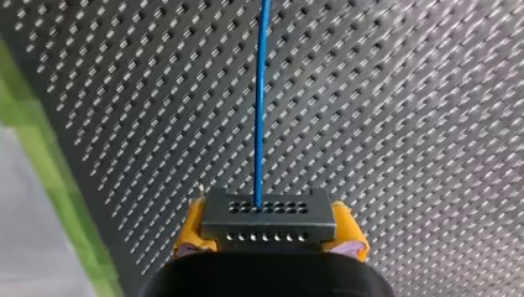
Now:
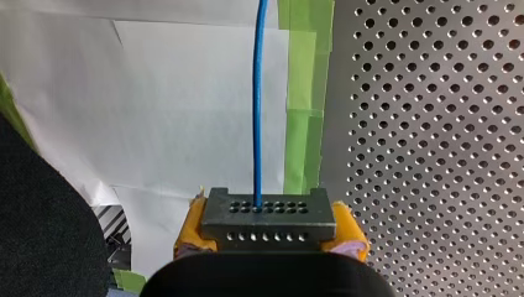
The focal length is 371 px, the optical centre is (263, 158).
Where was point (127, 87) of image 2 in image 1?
out of view
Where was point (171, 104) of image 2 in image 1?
out of view
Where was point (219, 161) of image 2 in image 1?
[12, 242]
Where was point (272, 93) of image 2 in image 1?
[25, 178]
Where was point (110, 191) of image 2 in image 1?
out of view
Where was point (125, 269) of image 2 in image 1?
out of view
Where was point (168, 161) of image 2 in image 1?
out of view
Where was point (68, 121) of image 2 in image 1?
out of view
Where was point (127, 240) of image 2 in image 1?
out of view
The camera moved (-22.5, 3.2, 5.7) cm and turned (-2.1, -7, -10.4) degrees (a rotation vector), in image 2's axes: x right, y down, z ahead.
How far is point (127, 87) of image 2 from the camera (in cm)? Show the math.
In image 1: out of view, so can't triangulate
Depth ≈ 44.9 cm
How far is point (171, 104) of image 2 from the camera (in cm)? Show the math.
In image 1: out of view, so can't triangulate
Depth ≈ 44.8 cm
